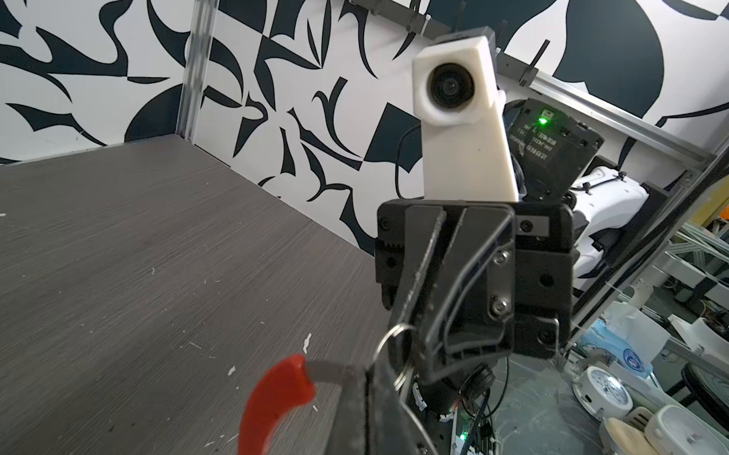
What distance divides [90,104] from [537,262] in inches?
32.20

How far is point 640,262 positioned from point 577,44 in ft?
1.258

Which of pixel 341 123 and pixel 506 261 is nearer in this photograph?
pixel 506 261

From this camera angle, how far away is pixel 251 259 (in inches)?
23.48

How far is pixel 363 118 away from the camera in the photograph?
2.357ft

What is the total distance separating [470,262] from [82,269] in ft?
1.746

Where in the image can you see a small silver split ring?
[392, 340]

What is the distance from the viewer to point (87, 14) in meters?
0.551

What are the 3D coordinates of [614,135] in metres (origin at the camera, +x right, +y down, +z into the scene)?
(0.448, -0.156, 0.582)

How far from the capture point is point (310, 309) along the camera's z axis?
22.13 inches

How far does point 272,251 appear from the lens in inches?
24.88

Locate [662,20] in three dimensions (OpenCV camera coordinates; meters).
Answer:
(0.482, -0.313, 0.507)

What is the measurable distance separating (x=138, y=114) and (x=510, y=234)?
860mm

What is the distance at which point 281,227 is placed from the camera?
706mm

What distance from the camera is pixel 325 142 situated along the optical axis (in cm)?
76.9

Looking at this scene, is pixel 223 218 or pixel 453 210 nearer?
pixel 453 210

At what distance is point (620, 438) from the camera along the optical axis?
0.557m

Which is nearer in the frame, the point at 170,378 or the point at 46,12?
the point at 170,378
